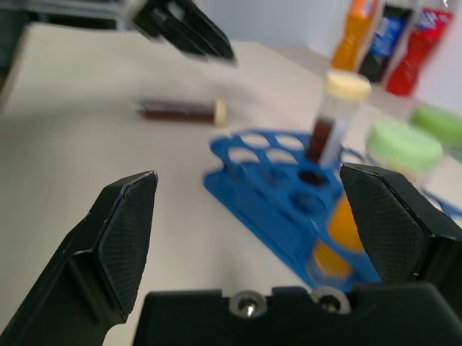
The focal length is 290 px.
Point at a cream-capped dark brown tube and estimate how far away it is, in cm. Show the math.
Pixel: (169, 111)
Edge pixels: (138, 112), (226, 112)
Size in the image = 226 - 138 = 88 px
True size: about 10.6 cm
Distance = focal length * true size / size in the image = 290 * 10.6 / 88 = 34.9 cm
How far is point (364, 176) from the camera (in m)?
0.09
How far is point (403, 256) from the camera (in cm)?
6.8
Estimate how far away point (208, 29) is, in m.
0.27
